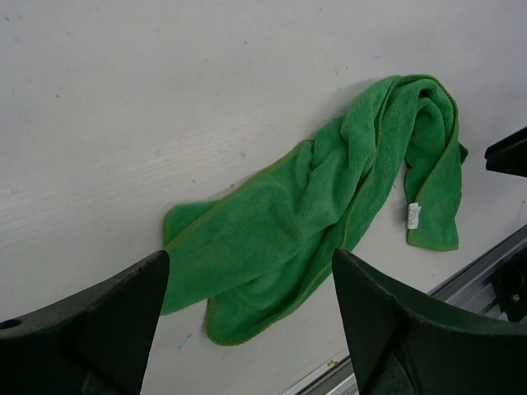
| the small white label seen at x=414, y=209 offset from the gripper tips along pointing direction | 14 centimeters |
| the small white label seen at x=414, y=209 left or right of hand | right |
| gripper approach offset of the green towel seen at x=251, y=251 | 6 centimeters |
